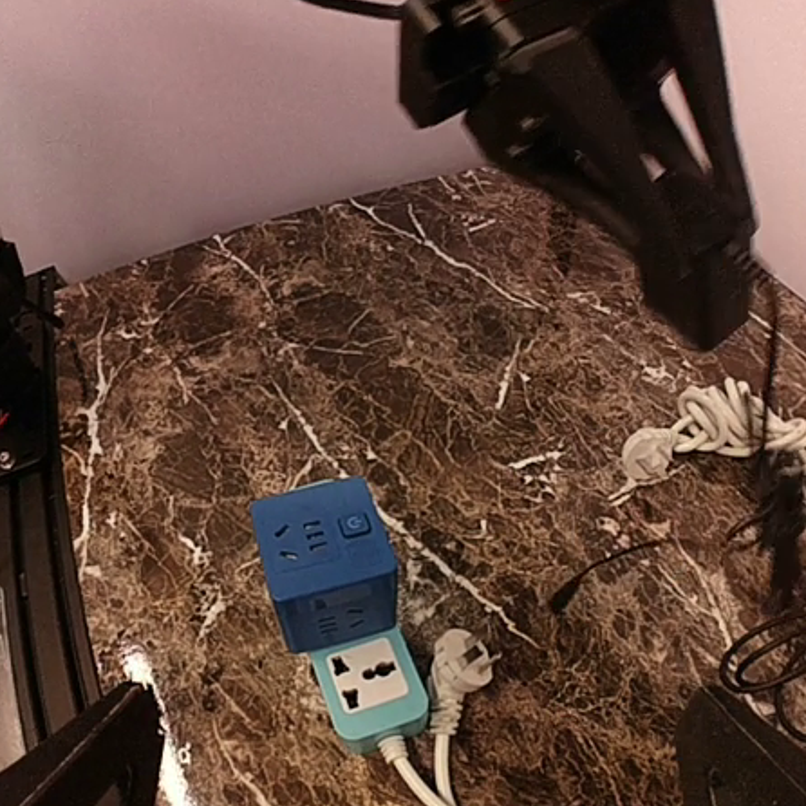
Suppose the gripper slides to the right. Is it moving away from the teal power strip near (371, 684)? True or false?
True
Can you tell me whether the blue cube-shaped plug adapter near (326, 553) is more than 0.11 metres from the gripper's fingertips in a straight line? True or false?
True
When the teal power strip is moved to the blue cube-shaped plug adapter, is the motion up or down in the image?
Up
